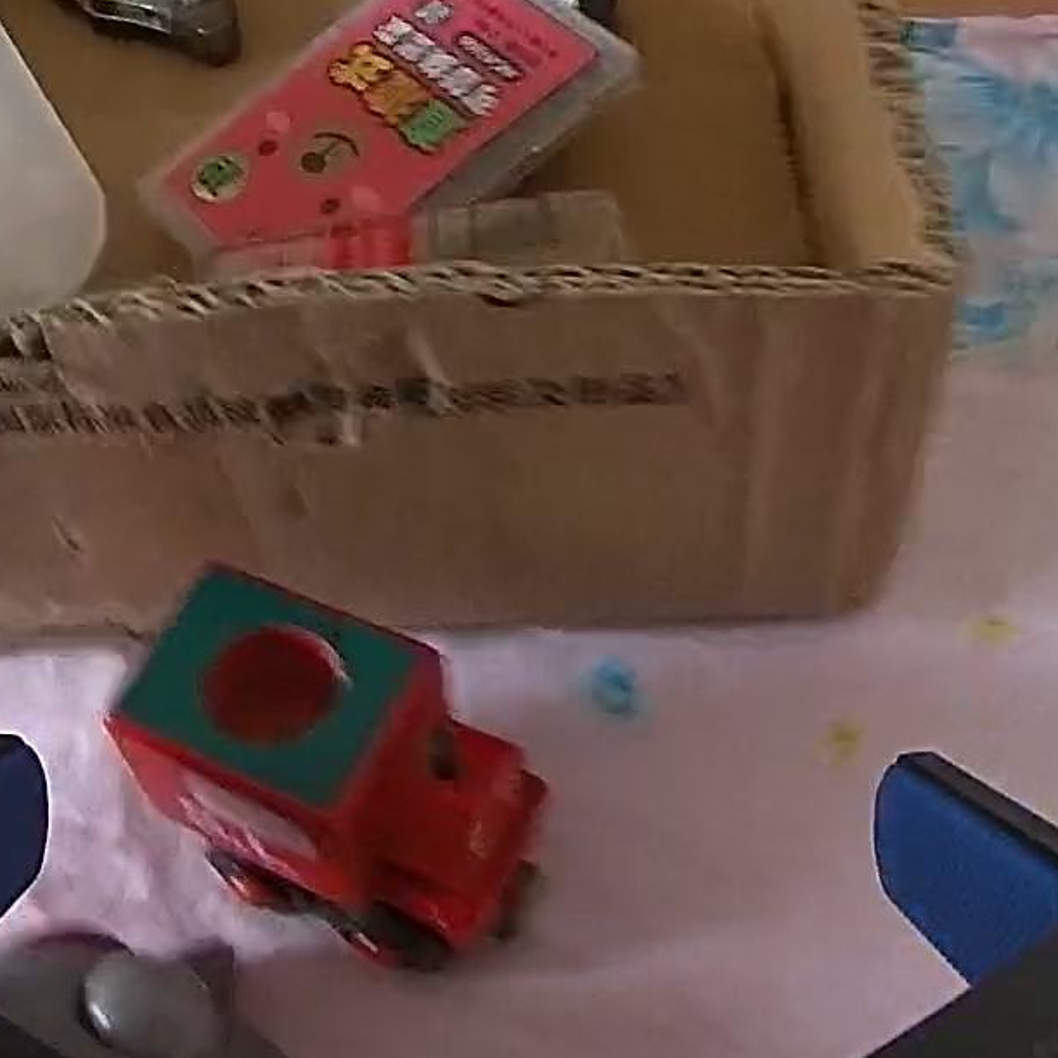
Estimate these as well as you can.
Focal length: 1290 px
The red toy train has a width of 58 millimetres.
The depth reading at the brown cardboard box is 166 millimetres.
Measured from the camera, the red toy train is 157 millimetres away.
